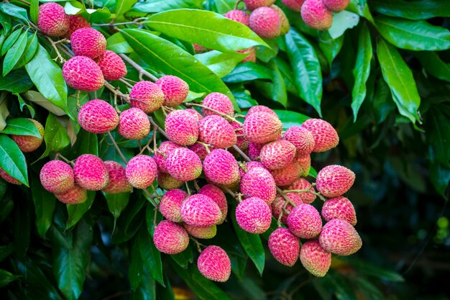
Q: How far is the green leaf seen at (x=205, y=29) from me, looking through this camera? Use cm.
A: 86.0 centimetres from the camera.
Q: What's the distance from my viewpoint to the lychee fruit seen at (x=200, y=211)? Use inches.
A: Depth: 28.2 inches.
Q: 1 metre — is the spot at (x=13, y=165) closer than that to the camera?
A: Yes
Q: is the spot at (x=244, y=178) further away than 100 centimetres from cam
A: No
